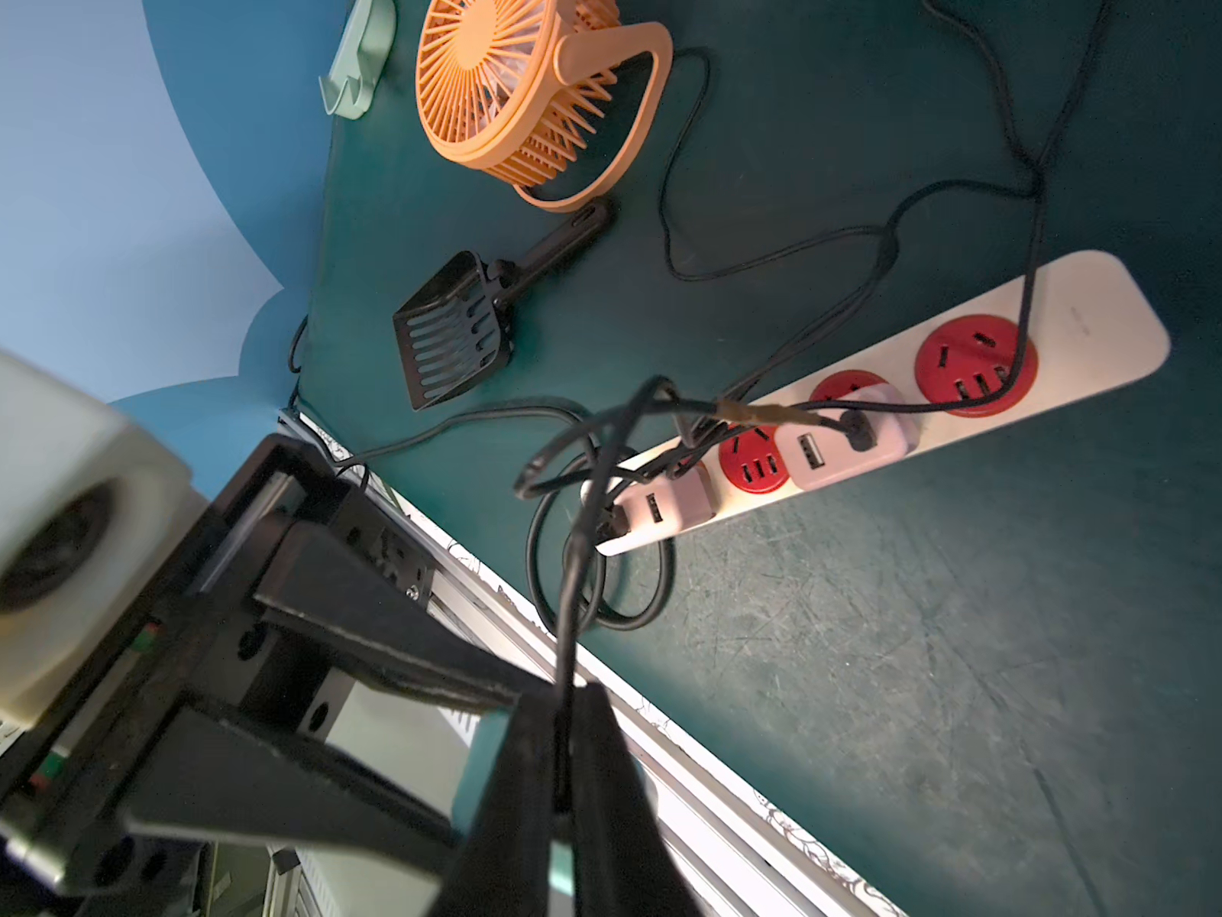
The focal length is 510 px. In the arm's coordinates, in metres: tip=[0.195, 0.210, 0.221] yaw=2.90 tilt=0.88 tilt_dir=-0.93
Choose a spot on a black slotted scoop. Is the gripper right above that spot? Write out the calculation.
Black slotted scoop: pixel (457, 332)
Where the gripper would land: (856, 565)
Error right in the image ≈ -0.288 m
Error up in the image ≈ 0.147 m
Image right, in the arm's axes = (cos(yaw), sin(yaw)) = (cos(2.90), sin(2.90)) = (-0.971, 0.239)
Image up, in the arm's axes = (-sin(yaw), cos(yaw)) = (-0.239, -0.971)
Move = error right · image right + error up · image up = -0.288 · (-0.971, 0.239) + 0.147 · (-0.239, -0.971) = (0.245, -0.212) m
Target = tip + move = (0.195, 0.210) + (0.245, -0.212) = (0.440, -0.002) m
Length of the move = √(0.245² + (-0.212)²) = 0.324 m
Lined up (within 0.02 m)? 0.324 ≥ 0.02, so no
